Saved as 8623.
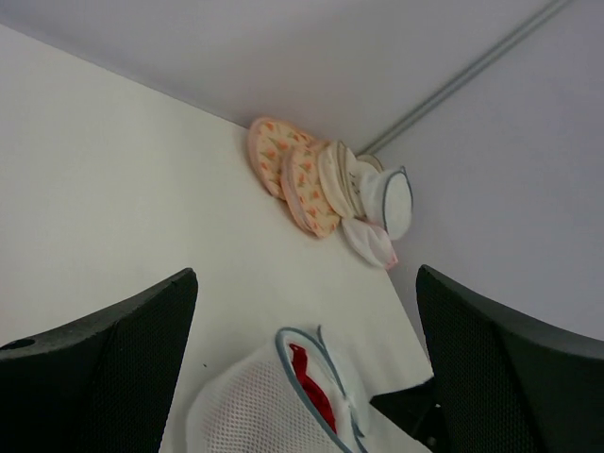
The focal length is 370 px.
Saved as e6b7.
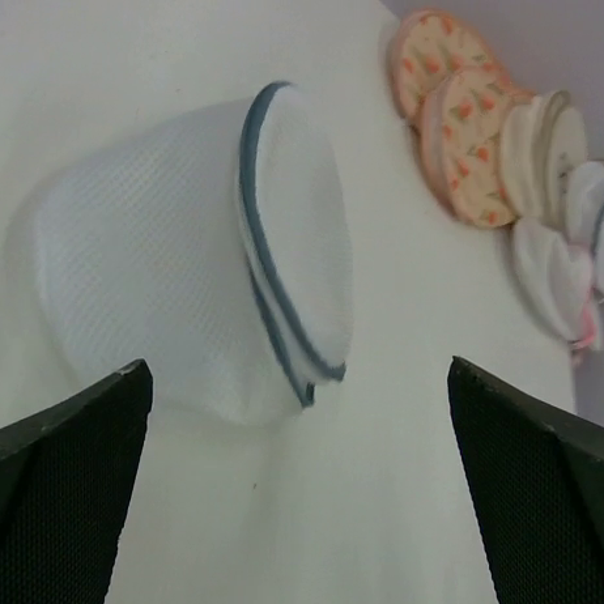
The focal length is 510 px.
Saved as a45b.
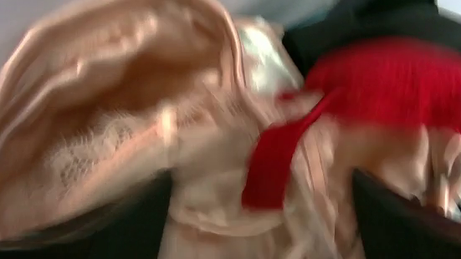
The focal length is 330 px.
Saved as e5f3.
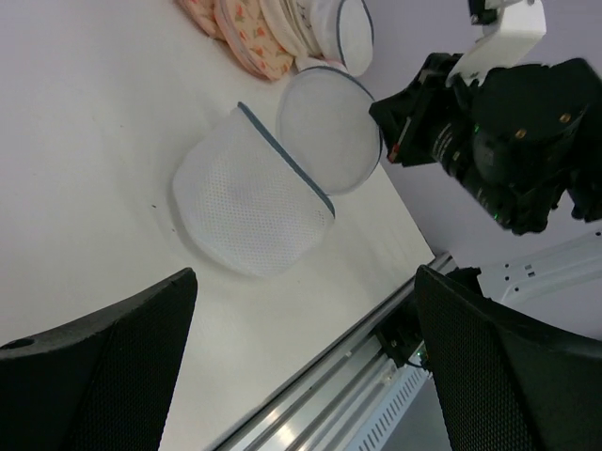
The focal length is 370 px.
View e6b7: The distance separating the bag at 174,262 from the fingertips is 125 mm.
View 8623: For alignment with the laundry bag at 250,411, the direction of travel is left.
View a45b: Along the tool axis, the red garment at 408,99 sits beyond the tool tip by 37 mm.
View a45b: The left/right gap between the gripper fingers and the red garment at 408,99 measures 75 mm to the right.
